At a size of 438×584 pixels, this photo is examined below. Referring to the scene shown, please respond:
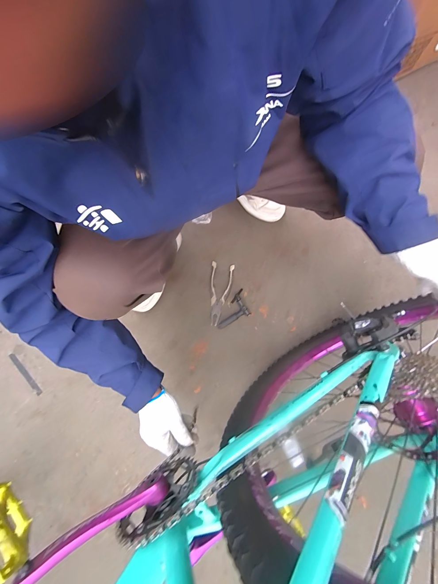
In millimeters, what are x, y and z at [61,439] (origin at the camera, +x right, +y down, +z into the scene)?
(-442, 413, 695)

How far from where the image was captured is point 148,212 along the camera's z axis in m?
0.263

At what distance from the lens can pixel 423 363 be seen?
1.209 feet

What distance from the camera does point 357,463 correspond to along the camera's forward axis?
254 millimetres

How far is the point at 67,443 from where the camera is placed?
691mm

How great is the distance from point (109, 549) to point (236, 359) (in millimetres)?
551

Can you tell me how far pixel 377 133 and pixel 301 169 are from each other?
112mm

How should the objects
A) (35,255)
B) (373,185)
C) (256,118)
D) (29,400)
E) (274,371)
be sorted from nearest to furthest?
(256,118) < (35,255) < (373,185) < (274,371) < (29,400)

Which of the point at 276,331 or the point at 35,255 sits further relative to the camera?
the point at 276,331

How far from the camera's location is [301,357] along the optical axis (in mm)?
664

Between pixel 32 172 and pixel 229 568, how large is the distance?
89.4cm

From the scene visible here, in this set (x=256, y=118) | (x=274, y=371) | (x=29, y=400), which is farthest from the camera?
(x=29, y=400)

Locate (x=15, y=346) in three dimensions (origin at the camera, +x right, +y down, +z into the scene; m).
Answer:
(-0.610, 0.164, 0.744)

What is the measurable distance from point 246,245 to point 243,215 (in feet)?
0.335

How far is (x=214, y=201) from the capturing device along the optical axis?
290mm

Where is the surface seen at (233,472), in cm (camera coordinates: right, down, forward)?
(2.1, 25.3, 34.7)

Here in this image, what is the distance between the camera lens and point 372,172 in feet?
1.129

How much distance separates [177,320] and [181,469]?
40.0 cm

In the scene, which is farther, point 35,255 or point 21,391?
point 21,391

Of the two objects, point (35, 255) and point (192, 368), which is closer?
point (35, 255)

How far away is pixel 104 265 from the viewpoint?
0.312 metres

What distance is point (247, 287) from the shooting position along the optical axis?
771mm

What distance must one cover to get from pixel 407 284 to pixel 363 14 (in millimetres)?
692
